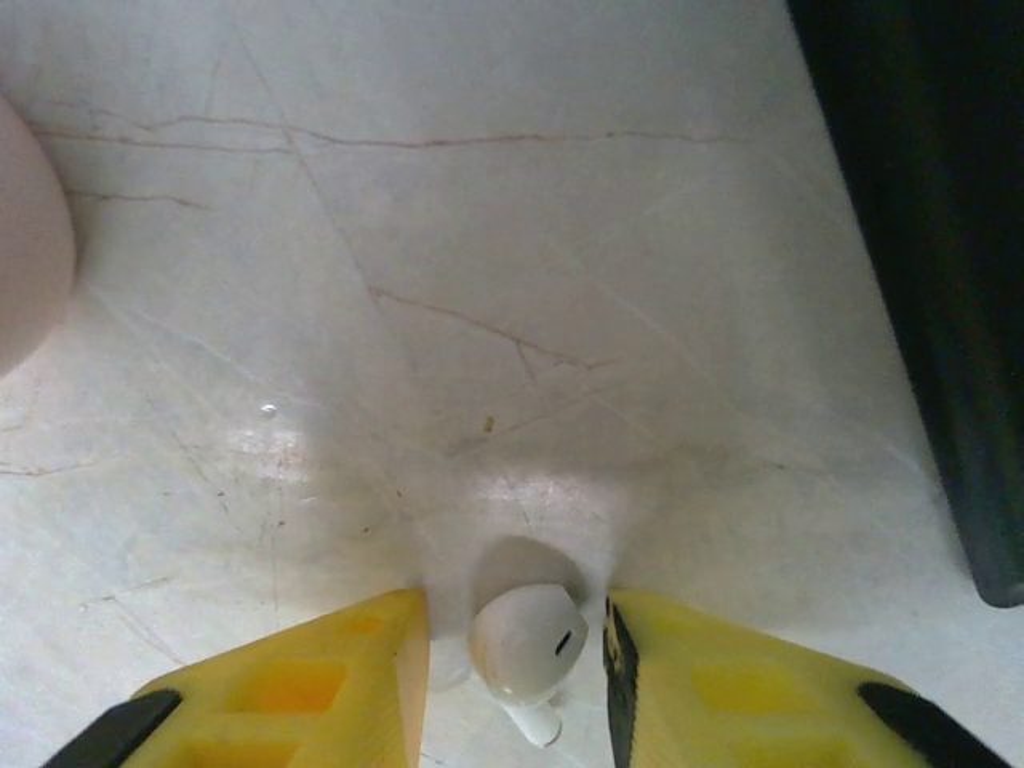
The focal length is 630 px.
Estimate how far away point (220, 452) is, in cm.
8.1
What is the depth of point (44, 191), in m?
0.06
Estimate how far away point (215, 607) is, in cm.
9.5
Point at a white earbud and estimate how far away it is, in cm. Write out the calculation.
Position in the image: (528, 637)
Endpoints: (490, 692), (587, 628)
Span in pixels = sqrt((587 - 490)^2 + (692 - 628)^2) = 116 px
Real span ≈ 1.6 cm
Distance = focal length * real span / span in pixels = 630 * 1.6 / 116 = 8.7 cm
